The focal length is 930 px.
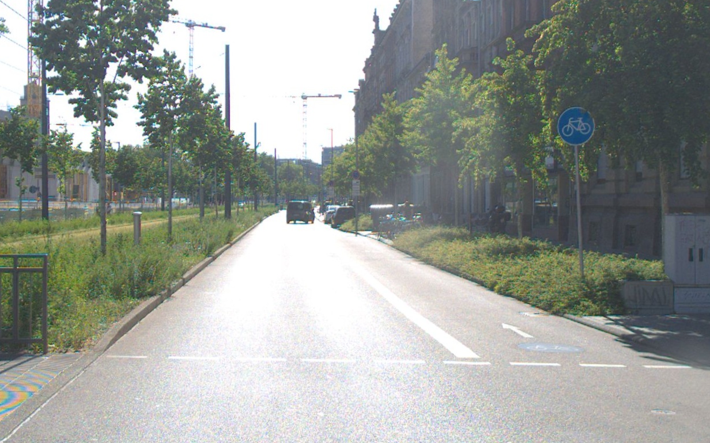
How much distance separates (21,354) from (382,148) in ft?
155

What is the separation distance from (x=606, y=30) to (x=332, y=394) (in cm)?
1076

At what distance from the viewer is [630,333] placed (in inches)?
475

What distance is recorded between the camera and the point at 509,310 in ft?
49.3

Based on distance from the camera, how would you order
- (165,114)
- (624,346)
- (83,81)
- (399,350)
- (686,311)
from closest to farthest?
1. (399,350)
2. (624,346)
3. (686,311)
4. (83,81)
5. (165,114)

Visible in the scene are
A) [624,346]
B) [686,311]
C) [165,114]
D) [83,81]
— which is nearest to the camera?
[624,346]

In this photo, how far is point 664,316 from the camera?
1359cm

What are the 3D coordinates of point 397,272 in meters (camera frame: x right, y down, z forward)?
(1.04, 1.20, 23.06)

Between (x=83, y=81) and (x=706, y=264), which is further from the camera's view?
(x=83, y=81)

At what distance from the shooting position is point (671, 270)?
48.9 feet

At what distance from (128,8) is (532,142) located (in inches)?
536

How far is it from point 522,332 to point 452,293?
18.2 feet

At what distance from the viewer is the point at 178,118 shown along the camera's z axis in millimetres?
26278

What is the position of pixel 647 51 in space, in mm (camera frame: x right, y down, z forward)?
(4874, -2708, 15775)

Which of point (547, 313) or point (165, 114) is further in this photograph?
point (165, 114)

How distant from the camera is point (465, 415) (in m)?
7.12

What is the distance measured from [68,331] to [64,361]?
1.25 meters

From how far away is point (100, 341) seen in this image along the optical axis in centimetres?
1003

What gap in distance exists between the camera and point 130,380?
26.4 feet

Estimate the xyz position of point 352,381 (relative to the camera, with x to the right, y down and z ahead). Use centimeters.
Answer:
(-2, 135, 832)

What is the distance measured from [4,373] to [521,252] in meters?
16.1

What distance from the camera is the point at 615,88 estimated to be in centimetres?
1553

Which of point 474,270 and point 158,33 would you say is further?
point 474,270
